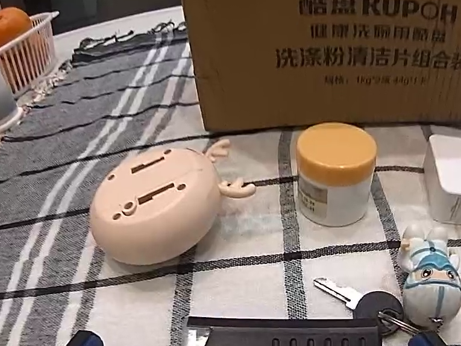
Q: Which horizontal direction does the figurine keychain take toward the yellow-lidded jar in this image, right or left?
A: left
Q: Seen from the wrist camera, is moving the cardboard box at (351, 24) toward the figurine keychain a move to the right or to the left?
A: right
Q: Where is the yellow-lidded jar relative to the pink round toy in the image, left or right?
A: right
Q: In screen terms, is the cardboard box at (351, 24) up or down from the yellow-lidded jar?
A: up
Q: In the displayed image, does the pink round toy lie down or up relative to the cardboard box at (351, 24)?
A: down
